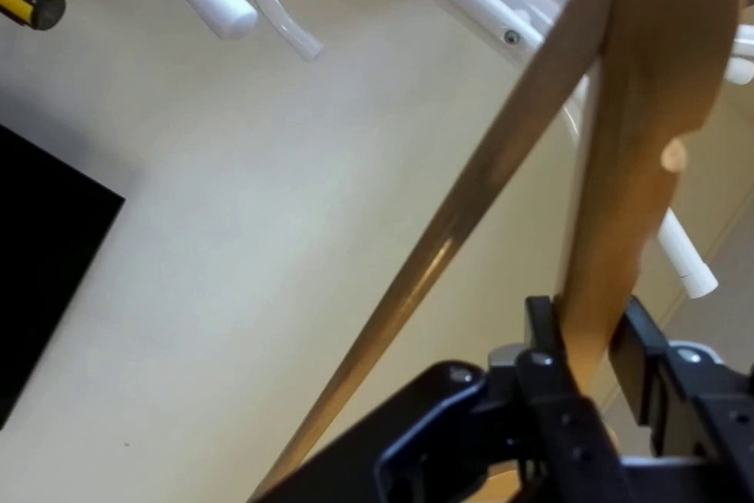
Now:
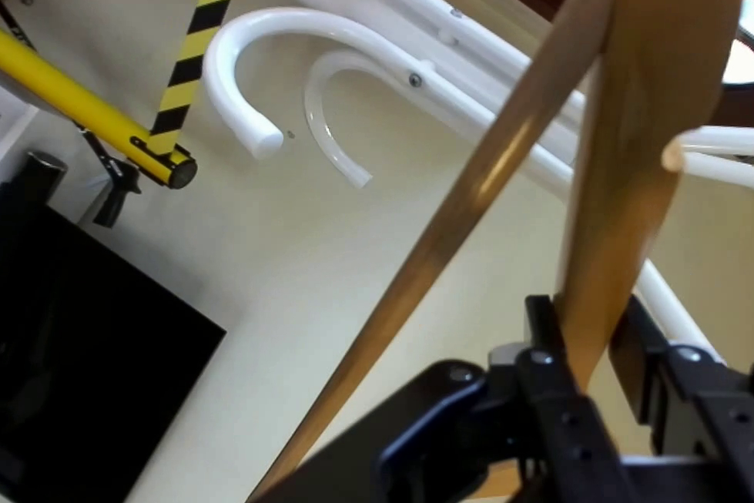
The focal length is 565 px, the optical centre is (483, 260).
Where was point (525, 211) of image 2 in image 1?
[450, 69]
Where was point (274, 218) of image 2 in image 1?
[164, 67]
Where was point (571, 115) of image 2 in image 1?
hidden
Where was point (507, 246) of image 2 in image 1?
[431, 108]
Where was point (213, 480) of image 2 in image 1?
[129, 349]
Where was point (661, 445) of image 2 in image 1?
on the gripper
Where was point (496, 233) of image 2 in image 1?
[419, 92]
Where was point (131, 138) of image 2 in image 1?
out of view
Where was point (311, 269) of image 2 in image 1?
[215, 128]
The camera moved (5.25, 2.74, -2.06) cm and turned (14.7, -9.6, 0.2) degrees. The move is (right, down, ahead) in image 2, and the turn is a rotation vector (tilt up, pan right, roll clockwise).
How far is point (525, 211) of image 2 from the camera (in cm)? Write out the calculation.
Same point in image 1: (450, 69)
Lens distortion: small
Without the rotation = (450, 69) rotated by (-14.7, 9.6, -0.2) degrees = (544, 221)
Disparity in x = 544 − 525 = 19 px
Pixels from centre = 544 − 483 = 61 px
Depth = (focal length × move right − pixels from centre × move ahead) / disparity = (565 × 5.25 − 61 × (-2.06)) / 19 = (2966.25 − (-125.66)) / 19 = 3091.91 / 19 = 162.7 cm
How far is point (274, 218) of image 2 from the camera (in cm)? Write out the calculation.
Same point in image 1: (164, 67)
Lens distortion: small
Without the rotation = (164, 67) rotated by (-14.7, 9.6, -0.2) degrees = (291, 228)
Disparity in x = 291 − 274 = 17 px
Pixels from centre = 291 − 483 = -192 px
Depth = (focal length × move right − pixels from centre × move ahead) / disparity = (565 × 5.25 − (-192) × (-2.06)) / 17 = (2966.25 − 395.52) / 17 = 2570.73 / 17 = 151.2 cm
